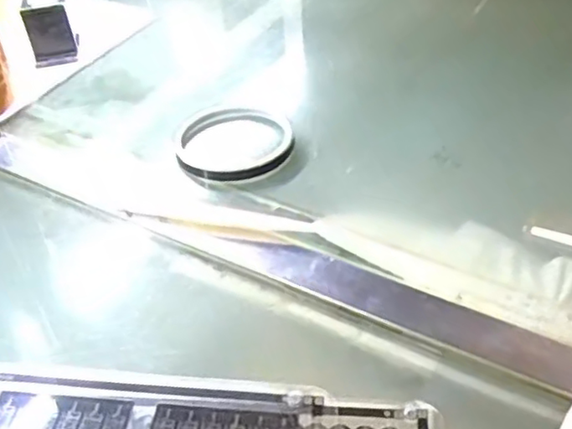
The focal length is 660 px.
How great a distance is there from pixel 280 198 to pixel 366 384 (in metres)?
0.15

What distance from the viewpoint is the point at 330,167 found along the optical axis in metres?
0.46

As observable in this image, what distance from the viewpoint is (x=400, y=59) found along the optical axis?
23.46 inches

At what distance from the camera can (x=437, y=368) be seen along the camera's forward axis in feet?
1.07

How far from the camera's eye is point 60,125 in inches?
20.36

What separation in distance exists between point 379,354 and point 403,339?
15mm

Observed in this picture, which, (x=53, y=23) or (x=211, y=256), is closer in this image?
(x=211, y=256)

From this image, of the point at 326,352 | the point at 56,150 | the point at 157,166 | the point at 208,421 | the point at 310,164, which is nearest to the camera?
the point at 208,421

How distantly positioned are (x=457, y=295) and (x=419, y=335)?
0.04 meters

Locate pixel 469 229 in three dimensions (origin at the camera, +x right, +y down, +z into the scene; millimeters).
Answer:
(113, 9, 408)

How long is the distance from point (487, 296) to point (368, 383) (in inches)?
3.39

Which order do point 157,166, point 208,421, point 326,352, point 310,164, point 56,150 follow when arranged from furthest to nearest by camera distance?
point 157,166 > point 56,150 > point 310,164 > point 326,352 > point 208,421

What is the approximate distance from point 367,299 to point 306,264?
4.2 centimetres

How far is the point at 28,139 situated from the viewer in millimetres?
513

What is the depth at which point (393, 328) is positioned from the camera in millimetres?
347

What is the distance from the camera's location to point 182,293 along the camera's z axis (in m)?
0.39

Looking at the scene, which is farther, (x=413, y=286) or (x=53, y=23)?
(x=53, y=23)

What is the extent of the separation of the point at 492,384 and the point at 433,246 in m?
0.10

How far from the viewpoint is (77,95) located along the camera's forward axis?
1.865 feet

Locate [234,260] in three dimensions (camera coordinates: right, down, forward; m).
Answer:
(-0.030, 0.027, 0.393)

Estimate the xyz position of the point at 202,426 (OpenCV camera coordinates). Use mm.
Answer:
(-39, 98, 306)

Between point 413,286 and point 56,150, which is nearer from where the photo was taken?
point 413,286

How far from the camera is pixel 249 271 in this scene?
38.2 cm
